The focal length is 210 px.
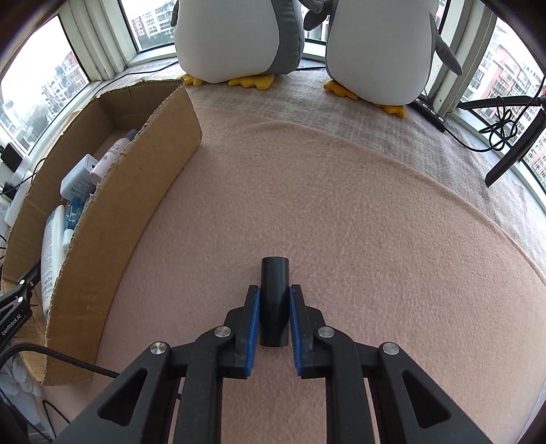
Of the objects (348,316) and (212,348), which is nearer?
(212,348)

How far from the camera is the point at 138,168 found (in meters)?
0.109

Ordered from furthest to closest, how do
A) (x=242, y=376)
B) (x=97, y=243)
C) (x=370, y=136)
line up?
(x=370, y=136)
(x=97, y=243)
(x=242, y=376)

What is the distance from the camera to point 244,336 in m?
0.078

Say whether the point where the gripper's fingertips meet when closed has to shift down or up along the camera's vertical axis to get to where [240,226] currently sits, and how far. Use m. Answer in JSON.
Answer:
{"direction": "up", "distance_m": 0.044}

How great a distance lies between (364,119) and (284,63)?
114 millimetres

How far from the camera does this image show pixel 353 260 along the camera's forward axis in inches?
5.24

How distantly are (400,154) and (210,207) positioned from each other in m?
0.181

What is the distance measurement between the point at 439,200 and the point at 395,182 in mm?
49

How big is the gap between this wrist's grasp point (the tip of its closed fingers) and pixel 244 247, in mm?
37

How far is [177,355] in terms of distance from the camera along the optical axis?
2.66 inches

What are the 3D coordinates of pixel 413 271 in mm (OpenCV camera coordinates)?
(102, 25, 128)

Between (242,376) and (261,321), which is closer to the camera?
(242,376)

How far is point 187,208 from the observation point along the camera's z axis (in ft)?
0.492

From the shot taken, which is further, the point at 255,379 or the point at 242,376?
the point at 255,379

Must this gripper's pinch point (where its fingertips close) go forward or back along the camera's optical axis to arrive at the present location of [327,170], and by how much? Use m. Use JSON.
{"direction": "forward", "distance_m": 0.028}

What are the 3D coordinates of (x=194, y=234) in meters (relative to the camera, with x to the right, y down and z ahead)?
(-0.056, -0.002, 0.143)

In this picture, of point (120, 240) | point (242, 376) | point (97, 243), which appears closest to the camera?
point (242, 376)

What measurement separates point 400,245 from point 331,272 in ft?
0.192

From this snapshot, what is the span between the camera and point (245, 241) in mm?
140

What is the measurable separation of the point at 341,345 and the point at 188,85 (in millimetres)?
333

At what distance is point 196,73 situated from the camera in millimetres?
199

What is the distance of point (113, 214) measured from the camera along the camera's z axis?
0.102m

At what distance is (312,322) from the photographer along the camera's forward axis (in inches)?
3.49

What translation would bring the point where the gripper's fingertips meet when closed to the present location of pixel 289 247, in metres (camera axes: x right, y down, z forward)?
(0.009, -0.030, 0.008)

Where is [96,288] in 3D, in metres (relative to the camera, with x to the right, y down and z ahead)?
(-0.119, 0.034, 0.101)

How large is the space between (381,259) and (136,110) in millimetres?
265
